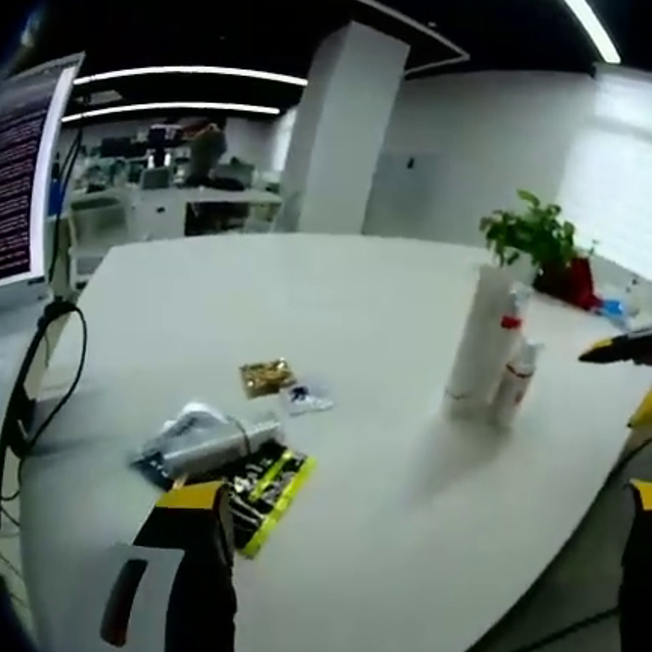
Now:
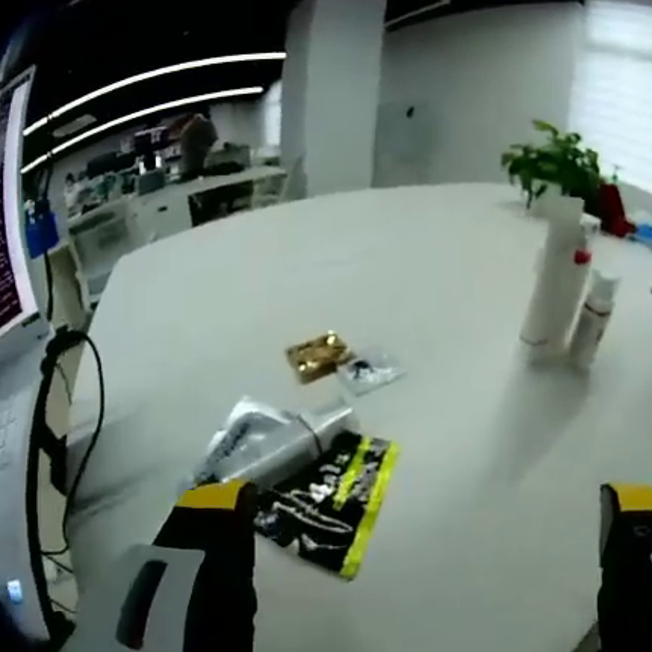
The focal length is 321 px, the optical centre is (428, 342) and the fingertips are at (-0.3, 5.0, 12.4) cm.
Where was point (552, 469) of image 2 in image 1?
[452, 507]
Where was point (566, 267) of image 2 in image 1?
[493, 330]
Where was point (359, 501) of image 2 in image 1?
[271, 498]
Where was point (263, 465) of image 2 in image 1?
[200, 451]
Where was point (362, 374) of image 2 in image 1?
[299, 398]
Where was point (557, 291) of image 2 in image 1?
[482, 351]
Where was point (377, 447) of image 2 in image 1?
[297, 457]
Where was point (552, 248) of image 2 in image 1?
[480, 312]
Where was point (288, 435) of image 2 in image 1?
[225, 432]
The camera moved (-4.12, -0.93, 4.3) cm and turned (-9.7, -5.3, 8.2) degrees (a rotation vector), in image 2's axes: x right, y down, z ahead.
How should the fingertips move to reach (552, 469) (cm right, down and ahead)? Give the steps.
Same point in image 1: (452, 507)
Lens distortion: too large to triangulate
Depth by eye ≈ 24.3 cm
Right of the camera ≈ 10.6 cm
Down from the camera ≈ 10.8 cm
Offset = (right, down, depth) − fingertips = (10.6, 10.8, 24.3) − (-0.3, 5.0, 12.4) = (10.9, 5.8, 11.9) cm
Between the fingers? no
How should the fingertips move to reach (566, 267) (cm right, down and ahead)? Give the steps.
Same point in image 1: (493, 330)
Lens distortion: too large to triangulate
Depth by eye ≈ 28.8 cm
Right of the camera ≈ 13.5 cm
Down from the camera ≈ -7.4 cm
Offset = (right, down, depth) − fingertips = (13.5, -7.4, 28.8) − (-0.3, 5.0, 12.4) = (13.8, -12.4, 16.4) cm
Between the fingers? no
